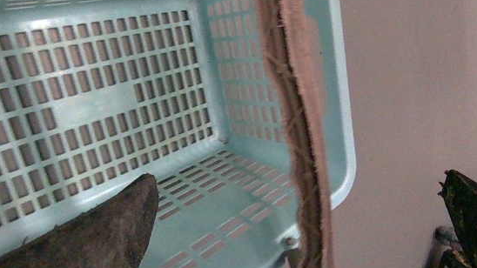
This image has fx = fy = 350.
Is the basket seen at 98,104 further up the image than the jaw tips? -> Yes.
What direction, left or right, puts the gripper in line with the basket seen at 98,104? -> Left.
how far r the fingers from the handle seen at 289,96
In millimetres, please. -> 36 millimetres.
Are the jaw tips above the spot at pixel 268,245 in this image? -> Yes.
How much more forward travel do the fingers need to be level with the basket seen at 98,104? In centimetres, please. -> 24.9 centimetres.
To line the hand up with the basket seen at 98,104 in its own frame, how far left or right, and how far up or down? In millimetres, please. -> Left: 185 millimetres and down: 113 millimetres.
